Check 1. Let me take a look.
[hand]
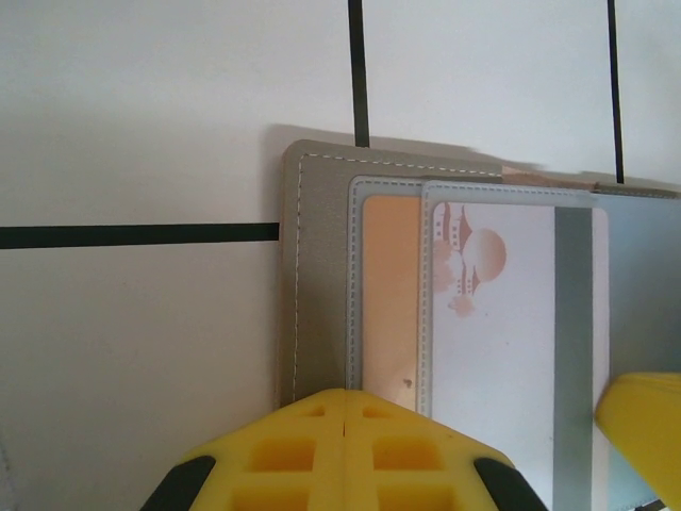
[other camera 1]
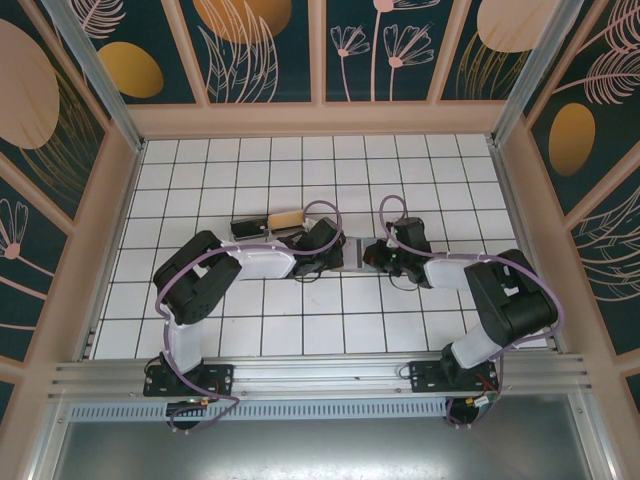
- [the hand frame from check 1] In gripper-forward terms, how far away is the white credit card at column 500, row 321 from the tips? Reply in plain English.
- The forward offset of the white credit card at column 500, row 321 from the gripper's fingertips along the gripper's axis is 0.019 m.
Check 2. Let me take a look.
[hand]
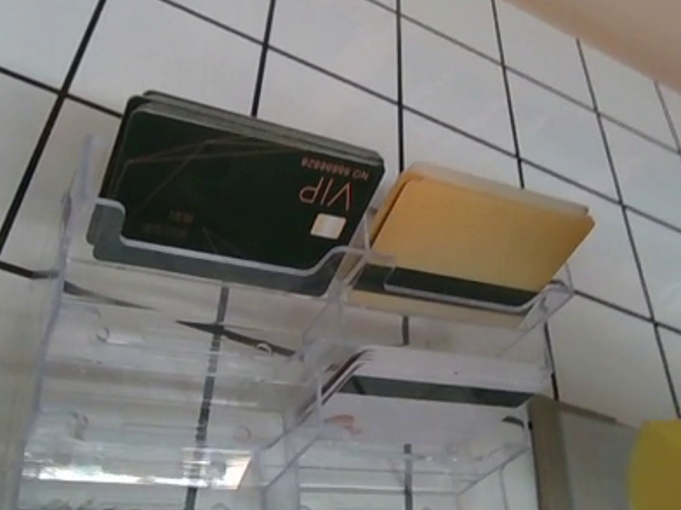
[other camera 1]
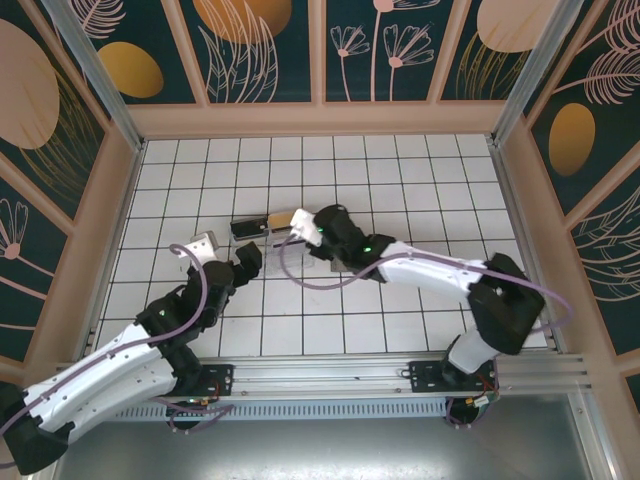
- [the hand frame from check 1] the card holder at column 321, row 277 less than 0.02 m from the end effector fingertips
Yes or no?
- No
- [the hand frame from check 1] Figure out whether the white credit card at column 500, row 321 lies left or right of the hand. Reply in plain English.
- In the photo, the white credit card at column 500, row 321 is found to the right of the gripper.
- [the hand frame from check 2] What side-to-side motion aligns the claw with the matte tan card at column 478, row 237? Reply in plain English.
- In the left-right direction, the matte tan card at column 478, row 237 is displaced from the claw by 0.069 m right.
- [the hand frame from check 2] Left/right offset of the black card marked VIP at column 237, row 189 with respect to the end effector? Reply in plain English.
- To line the gripper up with the black card marked VIP at column 237, row 189, it needs to move 0.017 m left.
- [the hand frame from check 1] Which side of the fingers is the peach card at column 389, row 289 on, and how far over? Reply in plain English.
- The TCP must translate sideways to align with the peach card at column 389, row 289, by 0.010 m right.
